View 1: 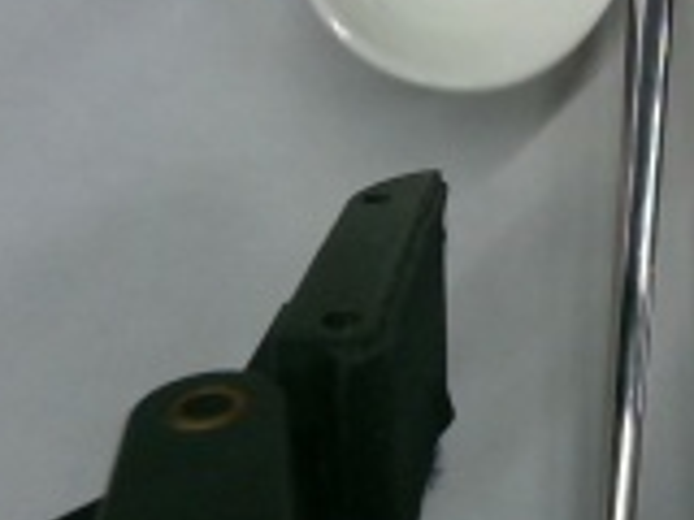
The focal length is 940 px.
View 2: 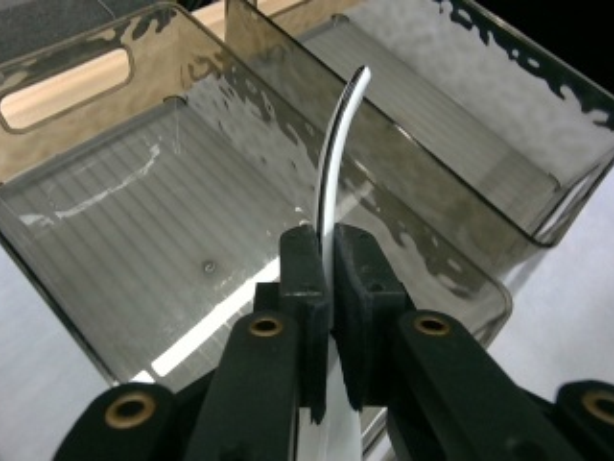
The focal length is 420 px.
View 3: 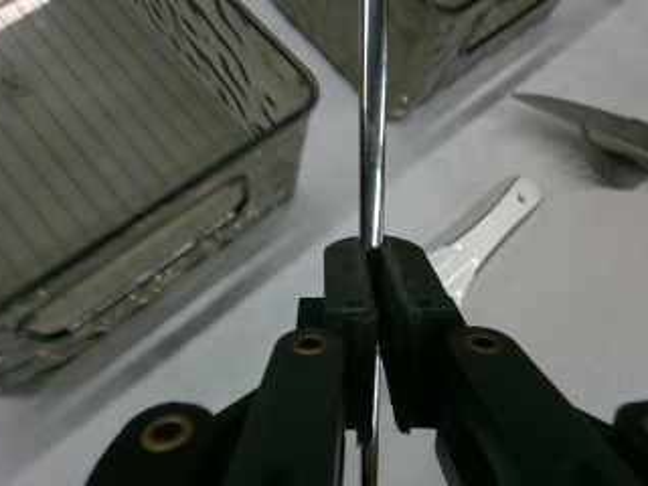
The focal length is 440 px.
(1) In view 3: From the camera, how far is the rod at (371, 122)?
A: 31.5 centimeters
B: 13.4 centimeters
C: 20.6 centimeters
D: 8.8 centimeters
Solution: D
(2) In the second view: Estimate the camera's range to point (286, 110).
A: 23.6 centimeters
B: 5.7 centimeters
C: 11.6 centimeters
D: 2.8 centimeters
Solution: A
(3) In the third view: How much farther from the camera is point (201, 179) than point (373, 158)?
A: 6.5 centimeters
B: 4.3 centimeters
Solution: B
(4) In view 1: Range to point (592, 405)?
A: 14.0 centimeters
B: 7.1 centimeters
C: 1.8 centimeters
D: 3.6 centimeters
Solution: A
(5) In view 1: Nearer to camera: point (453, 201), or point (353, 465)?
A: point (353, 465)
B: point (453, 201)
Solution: A
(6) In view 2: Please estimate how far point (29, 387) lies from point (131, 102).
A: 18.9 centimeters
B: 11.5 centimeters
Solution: A
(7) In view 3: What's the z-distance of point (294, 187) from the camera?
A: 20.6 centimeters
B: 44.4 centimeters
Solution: A
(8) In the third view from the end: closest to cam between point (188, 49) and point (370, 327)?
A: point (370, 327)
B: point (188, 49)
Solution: A
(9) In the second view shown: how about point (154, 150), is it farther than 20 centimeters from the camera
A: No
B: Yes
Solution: B
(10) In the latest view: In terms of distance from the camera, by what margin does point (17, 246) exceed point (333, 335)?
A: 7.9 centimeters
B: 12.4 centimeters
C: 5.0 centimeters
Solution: B
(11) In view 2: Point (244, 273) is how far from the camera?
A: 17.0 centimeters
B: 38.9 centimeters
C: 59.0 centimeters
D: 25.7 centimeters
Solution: D
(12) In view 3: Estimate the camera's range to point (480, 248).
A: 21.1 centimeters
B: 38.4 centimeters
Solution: A
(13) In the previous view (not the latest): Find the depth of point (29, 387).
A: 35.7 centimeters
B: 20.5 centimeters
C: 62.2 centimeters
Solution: B
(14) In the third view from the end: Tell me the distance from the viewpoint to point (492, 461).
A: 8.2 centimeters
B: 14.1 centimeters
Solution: B
